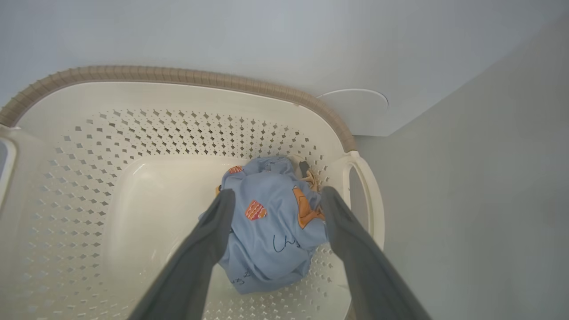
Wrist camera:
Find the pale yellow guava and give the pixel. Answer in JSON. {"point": null}
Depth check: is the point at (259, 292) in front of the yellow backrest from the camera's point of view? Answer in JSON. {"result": null}
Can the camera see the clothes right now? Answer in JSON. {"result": true}
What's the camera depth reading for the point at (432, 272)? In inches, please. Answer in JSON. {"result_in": 11.2}
